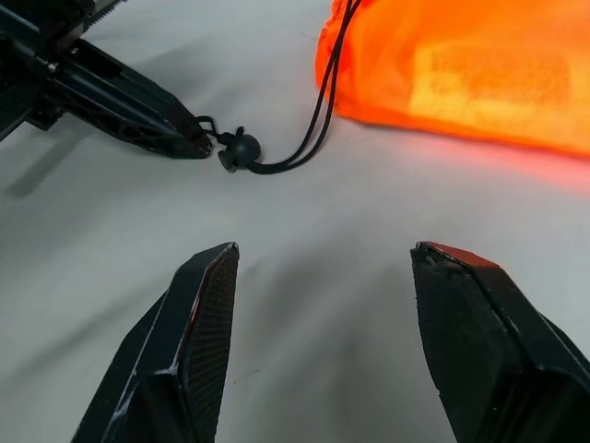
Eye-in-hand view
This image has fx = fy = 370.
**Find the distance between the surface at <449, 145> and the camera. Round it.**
19 cm

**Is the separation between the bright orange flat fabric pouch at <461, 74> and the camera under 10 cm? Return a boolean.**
false

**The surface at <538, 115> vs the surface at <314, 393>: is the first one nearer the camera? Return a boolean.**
false

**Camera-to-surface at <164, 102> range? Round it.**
17 cm

